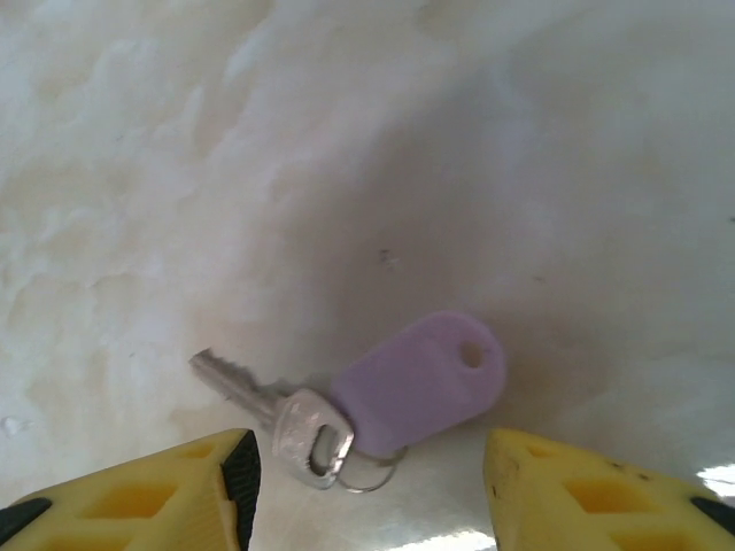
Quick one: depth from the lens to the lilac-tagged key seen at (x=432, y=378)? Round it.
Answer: Roughly 4 inches.
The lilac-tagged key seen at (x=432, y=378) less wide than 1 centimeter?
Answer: Nope.
